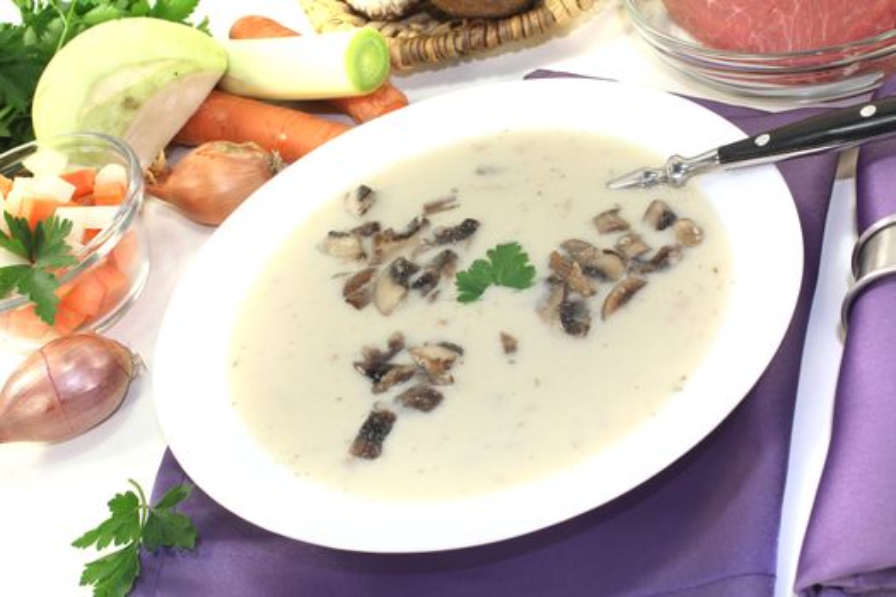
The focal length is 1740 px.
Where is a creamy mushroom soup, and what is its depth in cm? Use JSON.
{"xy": [492, 355], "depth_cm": 62.1}
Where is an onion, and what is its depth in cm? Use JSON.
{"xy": [214, 179], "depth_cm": 74.9}
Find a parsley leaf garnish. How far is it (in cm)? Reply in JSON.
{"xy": [495, 272], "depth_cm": 64.7}
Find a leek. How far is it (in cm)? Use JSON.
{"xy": [308, 65], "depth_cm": 79.7}
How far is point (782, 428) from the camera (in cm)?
60.7
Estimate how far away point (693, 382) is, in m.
0.59
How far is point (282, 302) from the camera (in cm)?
67.0
